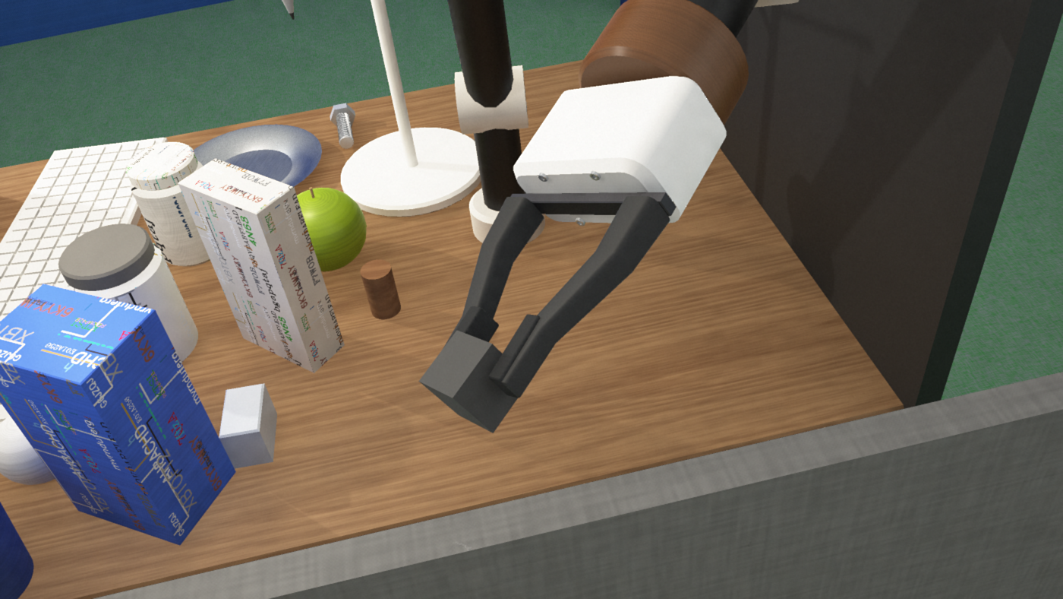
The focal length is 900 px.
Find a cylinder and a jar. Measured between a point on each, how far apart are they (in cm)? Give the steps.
Cylinder: pixel (380, 289), depth ≈ 76.0 cm
Jar: pixel (167, 201), depth ≈ 80.8 cm
Offset across the image ≈ 21.5 cm
Depth offset = 80.8 - 76.0 = 4.8 cm
Distance = sqrt(offset across the image^2 + depth offset^2) = sqrt(21.5^2 + 4.8^2) = 22.0 cm
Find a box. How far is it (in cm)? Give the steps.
Location: (264, 261)
Edge pixels: (226, 163), (314, 371)
Size in the image = sqrt((314 - 226)^2 + (371 - 163)^2) = 226 px
Physical size ≈ 17.9 cm
Distance from the camera = focal length * physical size / size in the image = 900 * 17.9 / 226 = 71.3 cm
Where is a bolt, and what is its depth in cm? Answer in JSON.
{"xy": [343, 124], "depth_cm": 100.3}
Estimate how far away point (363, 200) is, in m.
0.898
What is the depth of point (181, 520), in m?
0.621
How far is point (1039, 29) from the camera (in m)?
0.457
